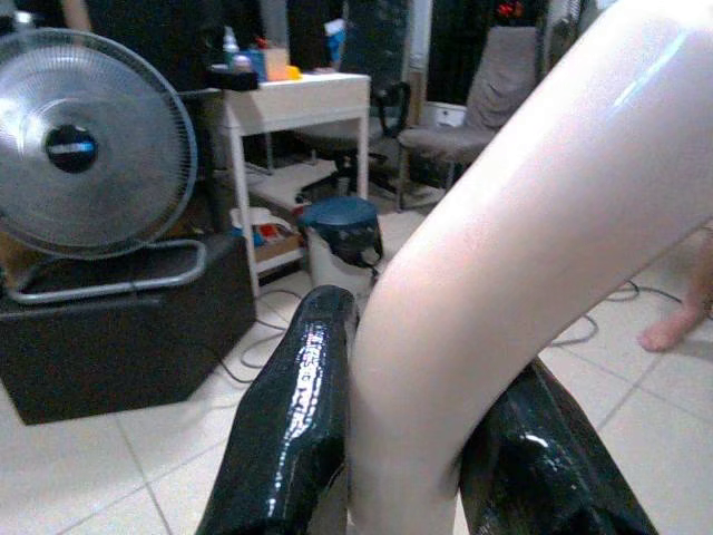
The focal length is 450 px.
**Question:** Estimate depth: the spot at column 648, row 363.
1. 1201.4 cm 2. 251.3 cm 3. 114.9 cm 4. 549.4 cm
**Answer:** 3.

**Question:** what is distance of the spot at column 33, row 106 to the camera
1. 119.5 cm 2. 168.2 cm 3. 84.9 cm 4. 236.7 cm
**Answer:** 3.

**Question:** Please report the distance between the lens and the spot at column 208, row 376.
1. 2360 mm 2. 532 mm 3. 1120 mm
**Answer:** 3.

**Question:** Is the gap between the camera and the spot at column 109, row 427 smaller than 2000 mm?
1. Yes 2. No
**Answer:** 1.

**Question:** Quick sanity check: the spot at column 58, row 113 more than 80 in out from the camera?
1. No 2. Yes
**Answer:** 1.

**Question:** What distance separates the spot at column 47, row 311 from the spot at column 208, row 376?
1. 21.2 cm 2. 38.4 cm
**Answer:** 2.

